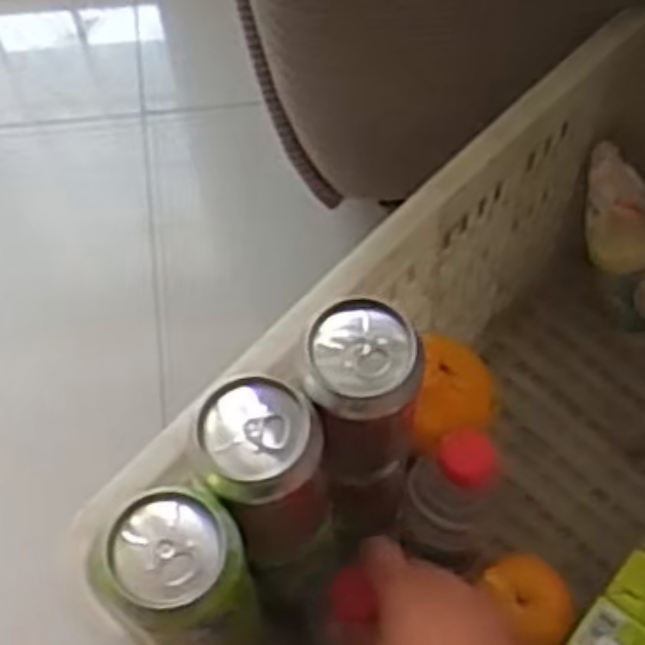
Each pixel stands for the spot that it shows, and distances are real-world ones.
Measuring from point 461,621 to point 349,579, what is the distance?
0.257 feet

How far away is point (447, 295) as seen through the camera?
757 millimetres

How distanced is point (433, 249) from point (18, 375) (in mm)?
431

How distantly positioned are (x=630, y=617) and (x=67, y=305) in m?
0.55

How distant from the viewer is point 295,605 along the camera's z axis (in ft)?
2.30

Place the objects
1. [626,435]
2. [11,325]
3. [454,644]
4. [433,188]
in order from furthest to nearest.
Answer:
[11,325], [626,435], [433,188], [454,644]

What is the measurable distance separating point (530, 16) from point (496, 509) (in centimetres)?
36.2

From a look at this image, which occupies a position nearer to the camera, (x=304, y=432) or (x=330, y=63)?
(x=304, y=432)

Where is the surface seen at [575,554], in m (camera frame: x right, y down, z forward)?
(0.192, 0.176, 0.808)

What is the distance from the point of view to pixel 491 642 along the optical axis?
514 mm

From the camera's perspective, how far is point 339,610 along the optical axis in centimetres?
58.0

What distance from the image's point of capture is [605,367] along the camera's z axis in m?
0.89

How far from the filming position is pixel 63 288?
98.1cm

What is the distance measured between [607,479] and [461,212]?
0.27 meters

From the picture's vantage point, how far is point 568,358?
0.90 meters

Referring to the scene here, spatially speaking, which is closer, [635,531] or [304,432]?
[304,432]

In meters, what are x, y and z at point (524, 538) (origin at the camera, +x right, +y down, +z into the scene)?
(0.154, 0.164, 0.811)

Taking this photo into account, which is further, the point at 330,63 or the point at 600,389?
the point at 600,389

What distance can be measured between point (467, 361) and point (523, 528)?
18.4 cm

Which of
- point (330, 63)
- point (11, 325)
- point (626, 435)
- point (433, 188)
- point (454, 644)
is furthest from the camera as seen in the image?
point (11, 325)

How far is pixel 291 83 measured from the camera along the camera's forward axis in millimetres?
784

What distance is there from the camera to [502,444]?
2.824ft

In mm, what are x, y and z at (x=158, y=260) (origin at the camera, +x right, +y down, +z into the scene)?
(-140, -53, 949)
